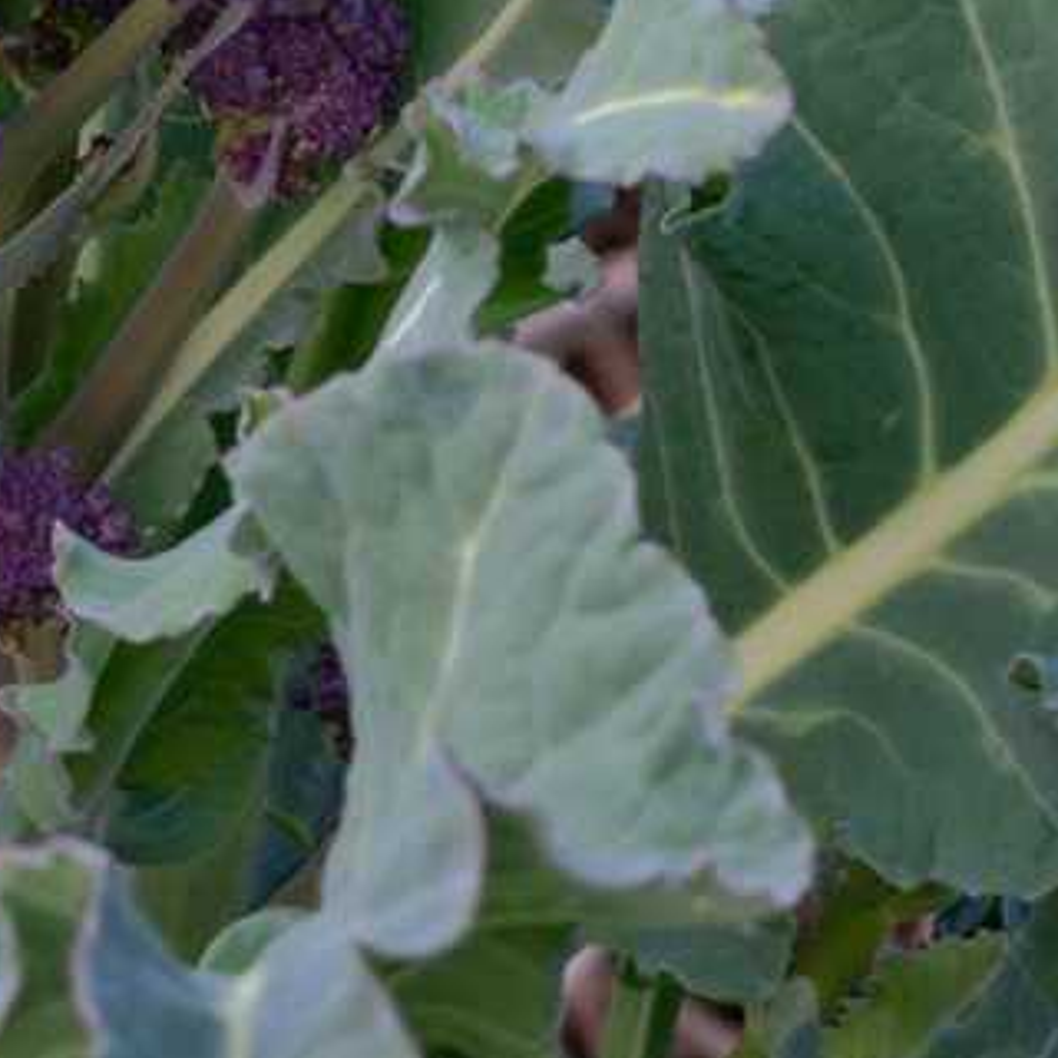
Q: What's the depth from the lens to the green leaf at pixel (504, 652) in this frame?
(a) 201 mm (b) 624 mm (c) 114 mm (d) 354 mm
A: b
